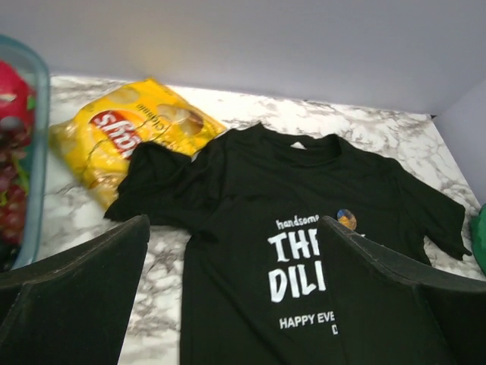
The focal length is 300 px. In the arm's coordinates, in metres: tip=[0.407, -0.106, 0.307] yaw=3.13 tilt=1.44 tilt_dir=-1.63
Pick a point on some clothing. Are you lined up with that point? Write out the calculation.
Clothing: at (252, 197)
Where the gripper would land if lowered vertically: (165, 312)
Gap right in the picture ≈ 0.117 m
Gap up in the picture ≈ 0.185 m
Picture right, in the arm's axes = (cos(yaw), sin(yaw)) = (cos(3.13), sin(3.13)) = (-1.000, 0.012)
Picture up, in the arm's axes = (-sin(yaw), cos(yaw)) = (-0.012, -1.000)
Move = gap right × picture right + gap up × picture up = 0.117 × (-1.000, 0.012) + 0.185 × (-0.012, -1.000) = (-0.119, -0.184) m
Goal = tip + move = (0.407, -0.106) + (-0.119, -0.184) = (0.288, -0.290) m
Length of the move = √((-0.119)² + (-0.184)²) = 0.219 m
Lined up (within 0.02 m)? 0.219 ≥ 0.02, so no
